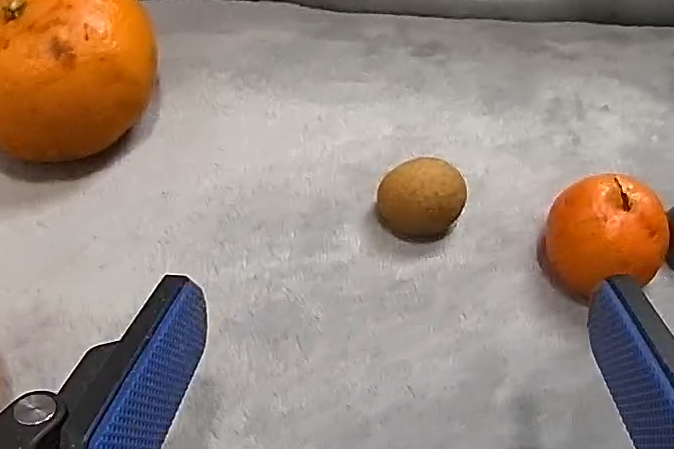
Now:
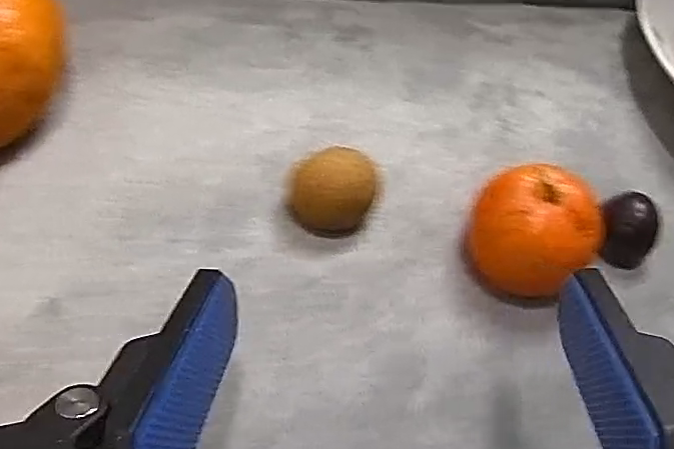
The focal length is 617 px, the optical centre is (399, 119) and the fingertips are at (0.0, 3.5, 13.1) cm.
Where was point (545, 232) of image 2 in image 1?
[619, 237]
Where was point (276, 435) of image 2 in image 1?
[370, 428]
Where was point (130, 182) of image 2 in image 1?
[222, 189]
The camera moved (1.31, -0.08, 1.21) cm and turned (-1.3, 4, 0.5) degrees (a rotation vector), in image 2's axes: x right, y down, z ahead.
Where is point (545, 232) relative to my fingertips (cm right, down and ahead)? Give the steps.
In image 1: (619, 237)
Lens distortion: too large to triangulate
Estimated depth ≈ 16.7 cm
Right of the camera ≈ 4.1 cm
Down from the camera ≈ 3.2 cm
From the fingertips = (right, down, depth) - fingertips = (4.1, 3.2, 16.7) - (0.0, 3.5, 13.1) = (4.1, -0.3, 3.6) cm
If I closed now, would that point be between the fingertips? no
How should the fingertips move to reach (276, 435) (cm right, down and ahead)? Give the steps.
In image 1: (370, 428)
Lens distortion: too large to triangulate
Estimated depth ≈ 13.7 cm
Right of the camera ≈ -3.0 cm
Down from the camera ≈ 7.9 cm
From the fingertips = (right, down, depth) - fingertips = (-3.0, 7.9, 13.7) - (0.0, 3.5, 13.1) = (-3.0, 4.4, 0.6) cm
If I closed now, would that point be between the fingertips? no
